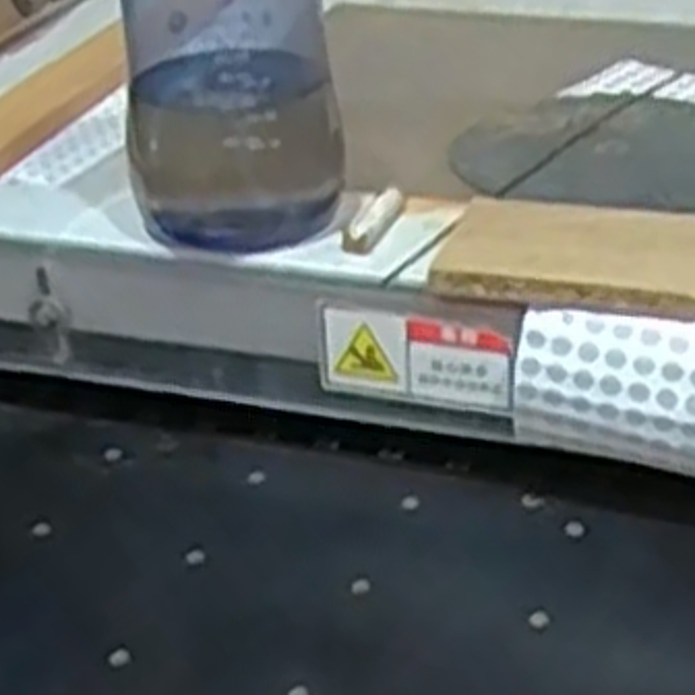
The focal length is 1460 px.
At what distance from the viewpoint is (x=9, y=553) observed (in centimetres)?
72.1

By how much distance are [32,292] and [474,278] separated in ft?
0.83

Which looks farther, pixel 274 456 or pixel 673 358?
pixel 274 456

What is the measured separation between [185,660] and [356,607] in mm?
81

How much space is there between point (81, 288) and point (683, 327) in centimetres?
32.5

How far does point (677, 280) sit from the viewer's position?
0.66 m

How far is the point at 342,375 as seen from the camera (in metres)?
0.73

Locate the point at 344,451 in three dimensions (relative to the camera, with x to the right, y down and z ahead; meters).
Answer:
(-0.002, 0.055, 0.762)

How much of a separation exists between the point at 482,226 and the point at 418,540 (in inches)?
6.27

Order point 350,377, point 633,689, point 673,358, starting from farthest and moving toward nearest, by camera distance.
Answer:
point 350,377 > point 673,358 > point 633,689

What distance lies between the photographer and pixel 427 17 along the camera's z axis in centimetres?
109.9

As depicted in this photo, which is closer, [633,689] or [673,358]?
[633,689]

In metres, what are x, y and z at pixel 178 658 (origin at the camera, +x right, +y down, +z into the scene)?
(-0.074, 0.136, 0.637)

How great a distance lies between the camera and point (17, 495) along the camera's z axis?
76.7cm

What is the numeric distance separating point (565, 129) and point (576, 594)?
0.34 m

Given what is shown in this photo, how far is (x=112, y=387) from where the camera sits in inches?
31.59

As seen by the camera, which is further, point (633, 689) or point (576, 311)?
point (576, 311)

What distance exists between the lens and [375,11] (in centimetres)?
109.6

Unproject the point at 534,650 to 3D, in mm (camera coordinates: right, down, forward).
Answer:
(80, 130, 621)

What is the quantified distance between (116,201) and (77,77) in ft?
0.60

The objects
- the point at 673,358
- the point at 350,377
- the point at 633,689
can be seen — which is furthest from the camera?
the point at 350,377

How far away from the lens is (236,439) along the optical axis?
0.78 meters

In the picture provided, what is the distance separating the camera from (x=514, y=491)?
0.73 m
